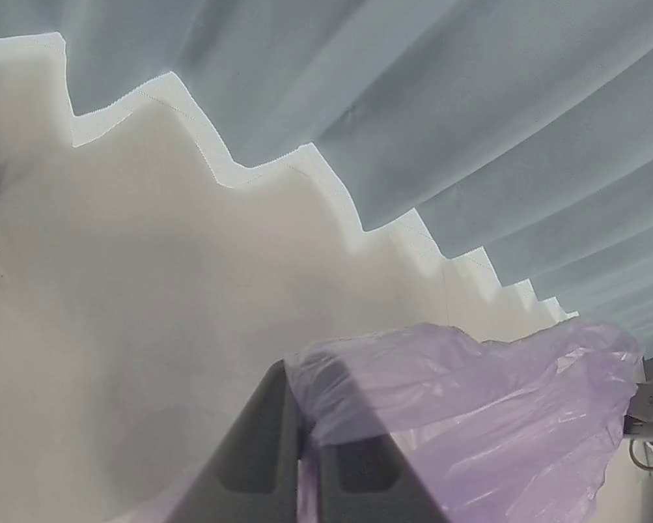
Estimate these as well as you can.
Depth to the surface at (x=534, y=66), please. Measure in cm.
~24.7 centimeters.
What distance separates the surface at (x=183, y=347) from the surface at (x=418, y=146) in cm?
~32.8 centimeters.
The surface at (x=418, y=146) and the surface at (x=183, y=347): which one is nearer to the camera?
The surface at (x=183, y=347).
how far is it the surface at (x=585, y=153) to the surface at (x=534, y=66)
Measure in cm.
~16.8 centimeters.
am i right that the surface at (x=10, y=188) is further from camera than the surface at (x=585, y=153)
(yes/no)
No.
